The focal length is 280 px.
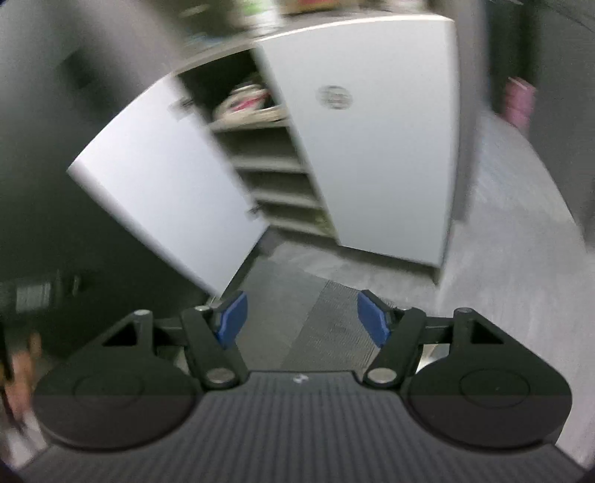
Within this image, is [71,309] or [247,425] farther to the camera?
[71,309]

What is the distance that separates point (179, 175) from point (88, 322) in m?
0.630

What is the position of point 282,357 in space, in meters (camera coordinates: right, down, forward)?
(-0.085, 0.490, 1.075)

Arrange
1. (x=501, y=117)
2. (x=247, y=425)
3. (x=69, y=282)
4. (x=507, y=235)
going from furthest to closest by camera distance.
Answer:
1. (x=501, y=117)
2. (x=507, y=235)
3. (x=69, y=282)
4. (x=247, y=425)

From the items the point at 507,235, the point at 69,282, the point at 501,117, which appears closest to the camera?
the point at 69,282

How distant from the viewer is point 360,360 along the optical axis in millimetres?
942

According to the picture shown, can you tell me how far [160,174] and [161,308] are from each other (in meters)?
0.537

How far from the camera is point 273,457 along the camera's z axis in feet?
0.128

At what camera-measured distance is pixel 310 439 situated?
0.141 ft

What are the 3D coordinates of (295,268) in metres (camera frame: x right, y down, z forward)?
(-0.037, 0.134, 1.290)

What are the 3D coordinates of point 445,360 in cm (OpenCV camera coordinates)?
(3.7, 3.2, 6.1)

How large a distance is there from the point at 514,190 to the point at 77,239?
1777 mm

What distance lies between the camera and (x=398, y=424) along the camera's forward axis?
4.5cm

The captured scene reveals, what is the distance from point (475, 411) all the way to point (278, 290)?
1248 mm

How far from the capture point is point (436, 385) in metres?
0.053

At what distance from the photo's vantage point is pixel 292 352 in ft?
3.523

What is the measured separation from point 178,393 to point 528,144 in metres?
1.703

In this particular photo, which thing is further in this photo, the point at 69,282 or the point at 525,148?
the point at 525,148

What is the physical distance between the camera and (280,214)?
1.254 metres

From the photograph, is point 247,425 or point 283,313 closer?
point 247,425

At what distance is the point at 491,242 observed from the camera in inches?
37.32

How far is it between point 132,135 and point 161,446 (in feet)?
3.000

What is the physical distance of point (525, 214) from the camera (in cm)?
93.0
